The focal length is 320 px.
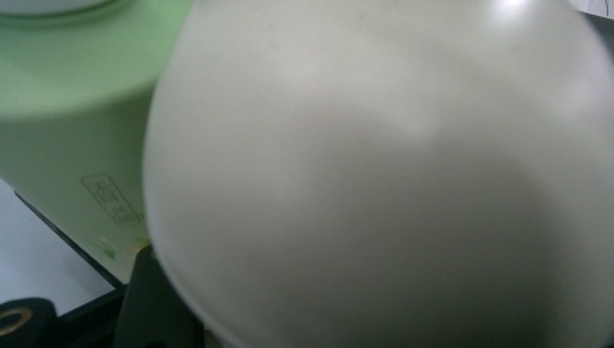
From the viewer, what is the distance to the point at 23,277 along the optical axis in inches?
8.87

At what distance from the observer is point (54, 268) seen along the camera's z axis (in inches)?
9.05

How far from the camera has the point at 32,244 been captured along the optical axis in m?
0.242

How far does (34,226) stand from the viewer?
251 millimetres

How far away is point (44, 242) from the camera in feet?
0.796

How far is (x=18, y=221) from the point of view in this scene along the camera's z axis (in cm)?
25.4

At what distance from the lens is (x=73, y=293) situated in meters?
0.220
